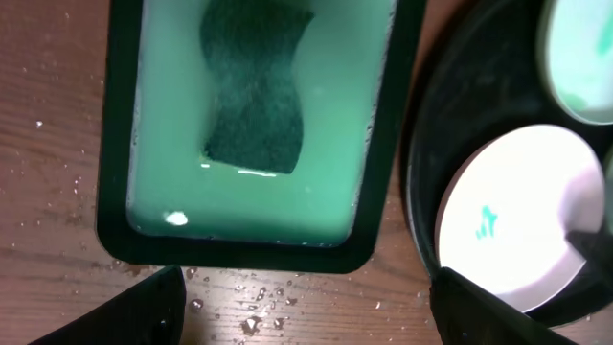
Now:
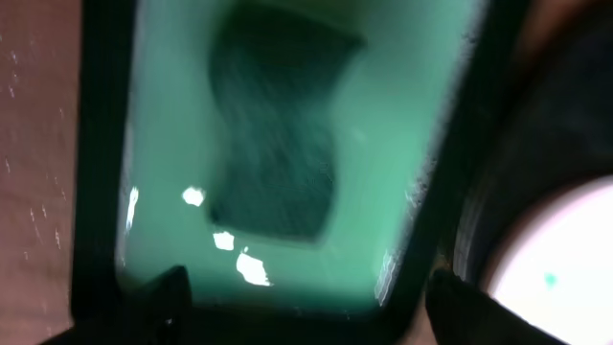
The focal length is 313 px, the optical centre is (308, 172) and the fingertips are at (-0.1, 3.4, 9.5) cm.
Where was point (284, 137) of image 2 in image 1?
[259, 86]
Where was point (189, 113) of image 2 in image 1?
[185, 72]
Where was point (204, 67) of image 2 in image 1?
[196, 38]
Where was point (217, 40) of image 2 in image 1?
[205, 16]
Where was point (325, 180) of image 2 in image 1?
[294, 123]
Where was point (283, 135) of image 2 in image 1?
[259, 85]
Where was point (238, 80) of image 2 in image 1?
[223, 44]
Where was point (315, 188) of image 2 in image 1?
[287, 129]
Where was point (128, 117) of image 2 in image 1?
[138, 80]
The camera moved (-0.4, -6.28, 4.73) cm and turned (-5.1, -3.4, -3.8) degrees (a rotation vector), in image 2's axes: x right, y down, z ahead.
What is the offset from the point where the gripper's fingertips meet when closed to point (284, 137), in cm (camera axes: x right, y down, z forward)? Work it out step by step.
In image 1: (259, 86)
Lens distortion: small
Corrected for the turn = (259, 86) rotated by (5.1, 3.4, 3.8) degrees = (284, 53)
Shift in y = 53 - 137 = -84 px
Pixels from centre = 53 - 172 = -119 px
Depth = (focal length · move down - pixels from centre · move ahead) / shift = (313 · (-6.28) - (-119) · 4.73) / (-84) = (-1965.64 - (-562.87)) / (-84) = -1402.77 / (-84) = 16.7 cm
Right of the camera = (x - centre x) · depth / focal length = (284 - 308) · 16.7 / 313 = -1.3 cm
Down from the camera = (y - centre y) · depth / focal length = (137 - 172) · 16.7 / 313 = -1.9 cm
Offset = (right, down, depth) - fingertips = (-1.3, -1.9, 16.7) - (-0.1, 3.4, 9.5) = (-1.2, -5.3, 7.2) cm
Between the fingers? no
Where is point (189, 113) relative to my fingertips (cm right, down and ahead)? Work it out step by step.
In image 1: (185, 72)
Lens distortion: small
Corrected for the turn = (185, 72) rotated by (5.1, 3.4, 3.8) degrees = (210, 35)
Shift in y = 35 - 113 = -78 px
Pixels from centre = 35 - 172 = -137 px
Depth = (focal length · move down - pixels from centre · move ahead) / shift = (313 · (-6.28) - (-137) · 4.73) / (-78) = (-1965.64 - (-648.01)) / (-78) = -1317.63 / (-78) = 16.9 cm
Right of the camera = (x - centre x) · depth / focal length = (189 - 308) · 16.9 / 313 = -6.4 cm
Down from the camera = (y - centre y) · depth / focal length = (113 - 172) · 16.9 / 313 = -3.2 cm
Offset = (right, down, depth) - fingertips = (-6.4, -3.2, 16.9) - (-0.1, 3.4, 9.5) = (-6.3, -6.6, 7.4) cm
Between the fingers? no
